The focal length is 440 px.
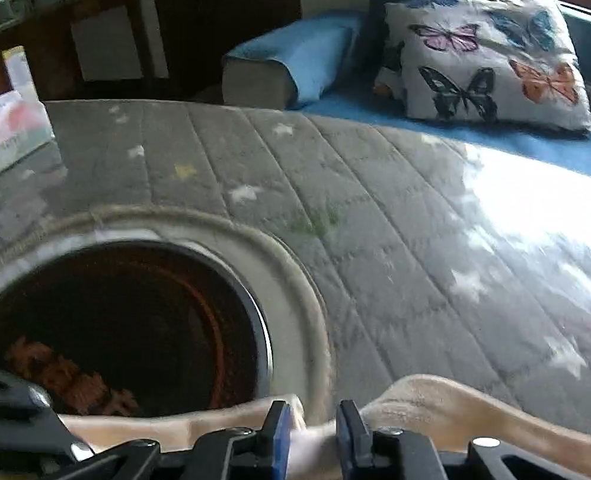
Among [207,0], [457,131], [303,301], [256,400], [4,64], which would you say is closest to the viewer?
[256,400]

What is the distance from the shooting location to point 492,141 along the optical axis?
3.514 ft

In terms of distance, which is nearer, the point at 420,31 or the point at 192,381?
the point at 192,381

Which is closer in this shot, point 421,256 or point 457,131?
point 421,256

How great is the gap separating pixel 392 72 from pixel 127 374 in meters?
1.297

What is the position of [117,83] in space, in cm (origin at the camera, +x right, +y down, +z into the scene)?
(-109.3, -99.5, 245.2)

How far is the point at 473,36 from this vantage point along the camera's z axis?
114.2 centimetres

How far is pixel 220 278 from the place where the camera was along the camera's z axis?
0.262 m

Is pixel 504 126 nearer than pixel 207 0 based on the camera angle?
Yes

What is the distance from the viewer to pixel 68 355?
22.6cm

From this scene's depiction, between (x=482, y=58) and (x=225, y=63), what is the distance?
0.721m

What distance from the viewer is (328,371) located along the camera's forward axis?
7.89 inches

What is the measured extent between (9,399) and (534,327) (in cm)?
24.8

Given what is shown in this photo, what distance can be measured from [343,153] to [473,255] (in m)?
0.153

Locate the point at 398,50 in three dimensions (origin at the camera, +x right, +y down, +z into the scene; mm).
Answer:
(311, -604, 1270)

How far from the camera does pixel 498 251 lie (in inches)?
10.28

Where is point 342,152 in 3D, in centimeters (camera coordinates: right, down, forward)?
(4.0, -7.5, 37.0)

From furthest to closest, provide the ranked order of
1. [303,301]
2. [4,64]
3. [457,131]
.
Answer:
[4,64], [457,131], [303,301]

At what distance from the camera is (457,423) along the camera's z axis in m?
0.155

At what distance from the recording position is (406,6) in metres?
1.254

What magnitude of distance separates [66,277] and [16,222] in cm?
12.0

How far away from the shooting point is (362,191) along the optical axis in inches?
12.65

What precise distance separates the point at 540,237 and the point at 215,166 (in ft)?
0.860
